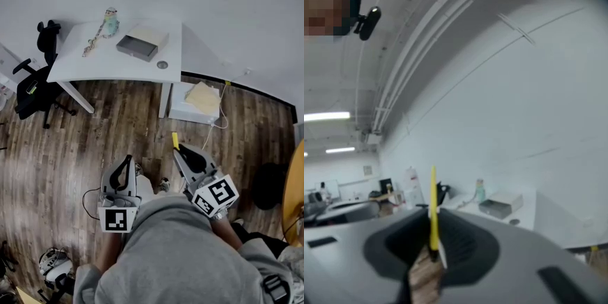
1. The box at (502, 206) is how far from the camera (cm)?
That's 74 cm.
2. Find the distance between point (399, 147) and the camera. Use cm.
It's roughly 273 cm from the lens.
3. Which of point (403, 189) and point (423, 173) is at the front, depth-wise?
That's point (423, 173).
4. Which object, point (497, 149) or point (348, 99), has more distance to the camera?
Point (348, 99) is further.
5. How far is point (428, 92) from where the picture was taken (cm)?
166 cm from the camera.
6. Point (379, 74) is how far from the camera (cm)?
180 cm from the camera.
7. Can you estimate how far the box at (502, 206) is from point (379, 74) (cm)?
Somewhere around 335 cm.
